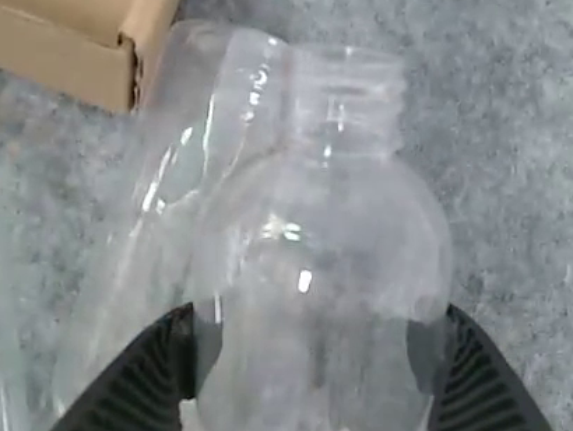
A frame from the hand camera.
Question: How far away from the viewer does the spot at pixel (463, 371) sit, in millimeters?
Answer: 109 mm

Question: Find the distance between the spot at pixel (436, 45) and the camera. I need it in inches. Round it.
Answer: 8 in

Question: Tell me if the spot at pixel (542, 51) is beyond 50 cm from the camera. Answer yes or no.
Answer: no

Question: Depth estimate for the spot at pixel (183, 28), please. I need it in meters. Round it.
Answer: 0.17 m

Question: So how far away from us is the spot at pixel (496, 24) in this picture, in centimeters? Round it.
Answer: 20 cm

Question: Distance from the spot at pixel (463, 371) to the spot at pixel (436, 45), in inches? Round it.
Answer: 5 in

